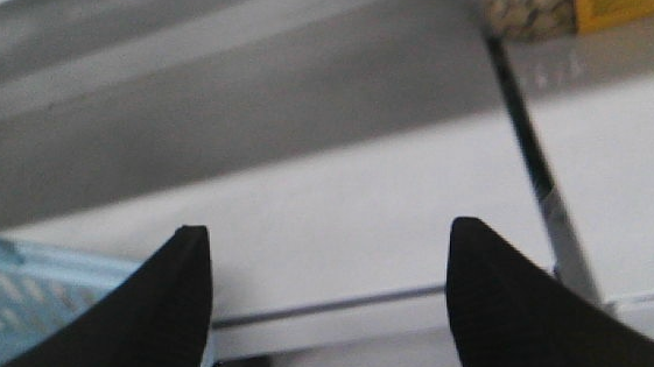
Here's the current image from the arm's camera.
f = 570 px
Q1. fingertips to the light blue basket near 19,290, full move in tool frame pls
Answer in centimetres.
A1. 19.0 cm left / 16.0 cm down / 20.2 cm forward

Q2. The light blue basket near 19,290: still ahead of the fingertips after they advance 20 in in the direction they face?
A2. no

